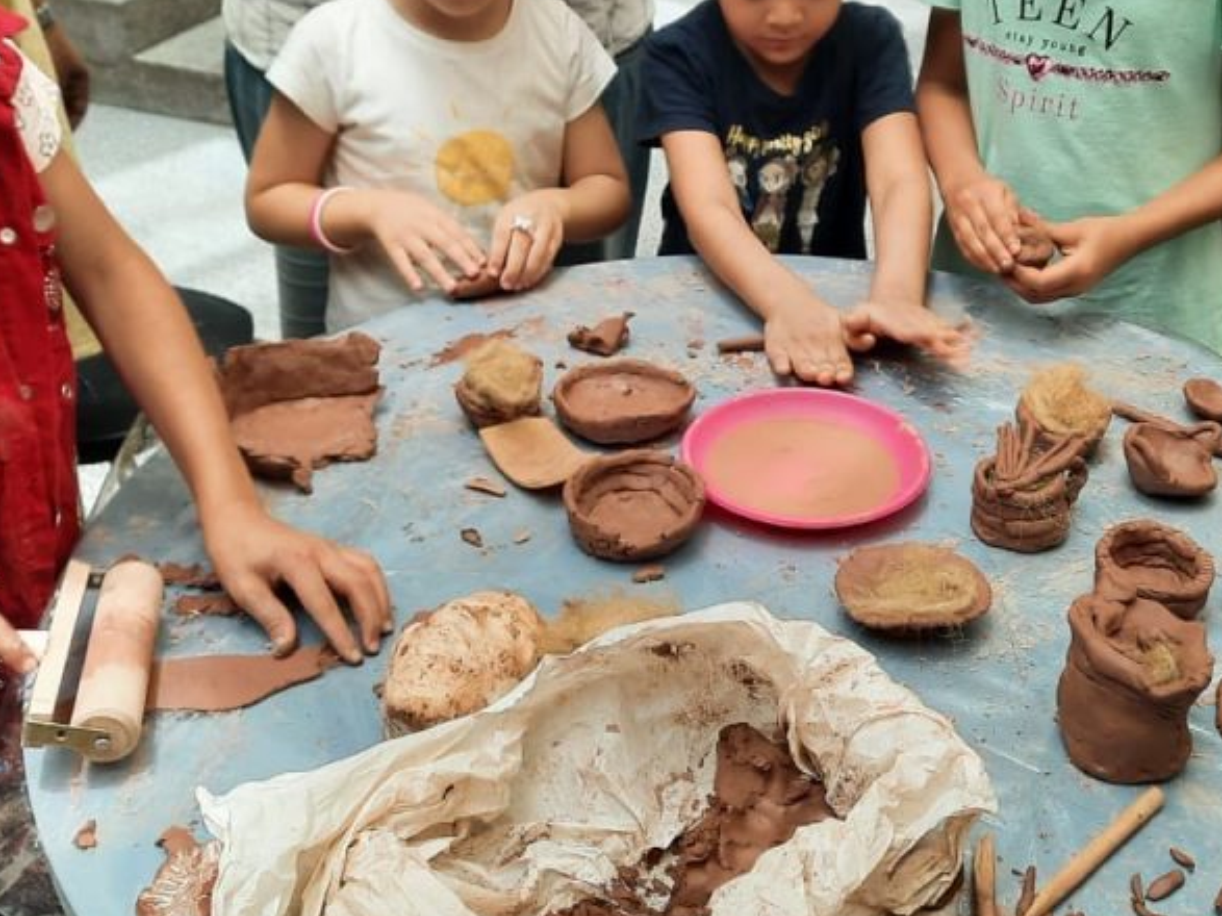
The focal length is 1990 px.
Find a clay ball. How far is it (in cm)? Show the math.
Position in the image: (459, 658)
Edge pixels: (384, 713), (531, 606)
Span in pixels = √((531 - 384)² + (713 - 606)²) = 182 px
Physical span ≈ 11.8 cm
Distance from the camera = focal length × physical span / span in pixels = 1990 × 11.8 / 182 = 129.0 cm
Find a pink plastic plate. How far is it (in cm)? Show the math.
Position in the image: (806, 459)
Edge pixels: (683, 448), (931, 469)
Span in pixels = √((931 - 683)² + (469 - 448)²) = 249 px
Physical span ≈ 19.8 cm
Distance from the camera = focal length × physical span / span in pixels = 1990 × 19.8 / 249 = 158.2 cm
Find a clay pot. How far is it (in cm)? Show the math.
Position in the image: (1131, 688)
Edge pixels: (1129, 781), (1133, 600)
Span in pixels = √((1133 - 1129)² + (781 - 600)²) = 181 px
Physical span ≈ 11.5 cm
Distance from the camera = focal length × physical span / span in pixels = 1990 × 11.5 / 181 = 126.4 cm
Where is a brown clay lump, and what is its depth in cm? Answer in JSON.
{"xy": [700, 852], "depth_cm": 122.5}
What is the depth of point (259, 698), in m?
1.328
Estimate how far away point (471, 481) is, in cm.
154.9
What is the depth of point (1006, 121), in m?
1.933
